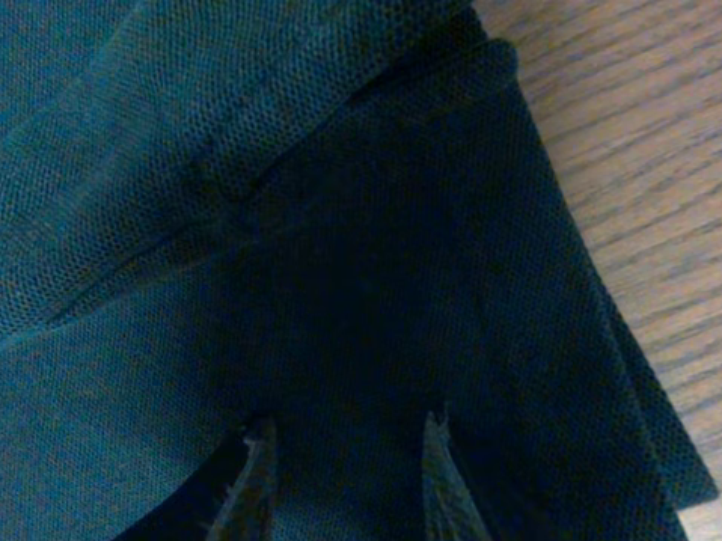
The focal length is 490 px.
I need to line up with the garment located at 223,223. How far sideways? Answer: left by 1 in
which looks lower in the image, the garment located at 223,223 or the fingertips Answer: the fingertips
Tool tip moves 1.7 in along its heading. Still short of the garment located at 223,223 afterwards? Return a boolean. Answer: false
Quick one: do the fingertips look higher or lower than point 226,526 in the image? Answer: higher
